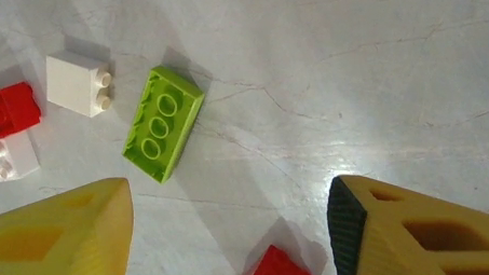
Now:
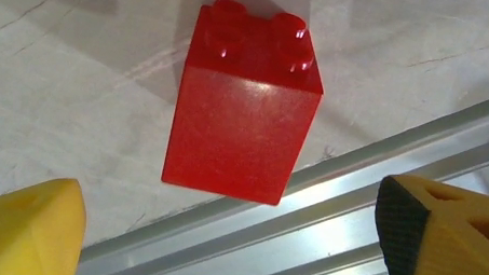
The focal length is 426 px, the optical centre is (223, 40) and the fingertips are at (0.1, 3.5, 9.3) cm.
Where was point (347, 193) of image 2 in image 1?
out of view
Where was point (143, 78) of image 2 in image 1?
[230, 256]
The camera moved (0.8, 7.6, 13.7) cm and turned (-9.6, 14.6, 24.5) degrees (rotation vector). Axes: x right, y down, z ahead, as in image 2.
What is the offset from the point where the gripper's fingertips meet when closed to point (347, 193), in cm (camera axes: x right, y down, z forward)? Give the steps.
In image 1: out of view, so can't triangulate
Depth by eye ≈ 15.1 cm
Right of the camera = (x - centre x) × depth / focal length = (347 - 223) × 15.1 / 426 = 4.4 cm
Down from the camera = (y - centre y) × depth / focal length = (193 - 40) × 15.1 / 426 = 5.4 cm
Offset = (right, down, depth) - fingertips = (4.4, 5.4, 15.1) - (0.1, 3.5, 9.3) = (4.3, 1.9, 5.8) cm
Would the fingertips close on that exact spot? no
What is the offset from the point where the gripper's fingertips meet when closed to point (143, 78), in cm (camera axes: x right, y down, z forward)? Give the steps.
In image 1: (230, 256)
Lens distortion: small
With the camera's turn undone = (230, 256) rotated by (9.6, -14.6, -24.5) degrees = (196, 176)
Shift in y = 176 - 78 = 98 px
Pixels from centre = 176 - 40 = 136 px
Depth = (focal length × move down - pixels from centre × move ahead) / shift = (426 × 7.6 - 136 × 13.7) / 98 = (3237.6 - 1863.2) / 98 = 1374.4 / 98 = 14.0 cm
Right of the camera = (x - centre x) × depth / focal length = (143 - 223) × 14.0 / 426 = -2.6 cm
Down from the camera = (y - centre y) × depth / focal length = (78 - 40) × 14.0 / 426 = 1.2 cm
Offset = (right, down, depth) - fingertips = (-2.6, 1.2, 14.0) - (0.1, 3.5, 9.3) = (-2.7, -2.3, 4.7) cm
Would the fingertips close on that exact spot? no
